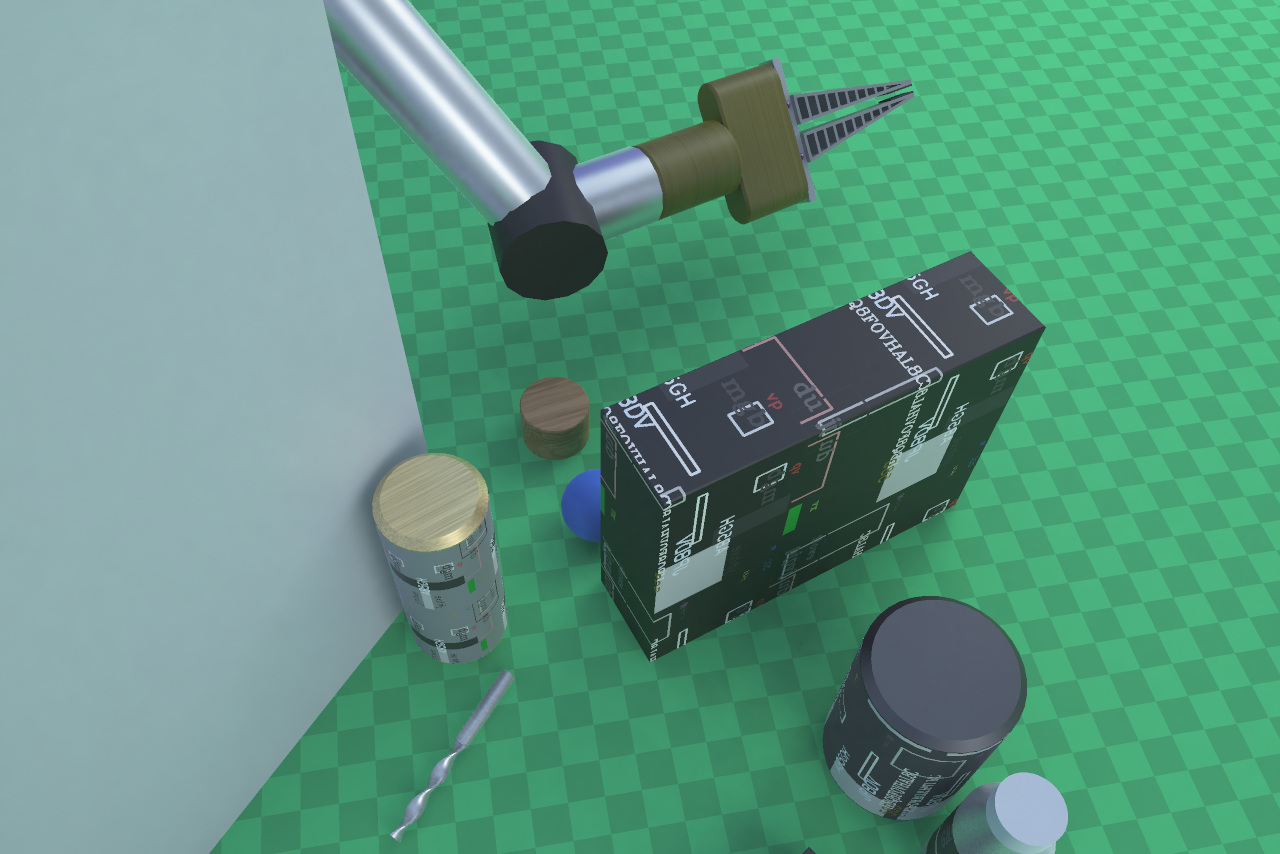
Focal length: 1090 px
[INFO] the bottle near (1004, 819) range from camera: 44.9 centimeters
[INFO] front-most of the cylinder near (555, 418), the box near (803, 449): the box
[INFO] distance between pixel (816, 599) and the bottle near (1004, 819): 19.1 centimeters
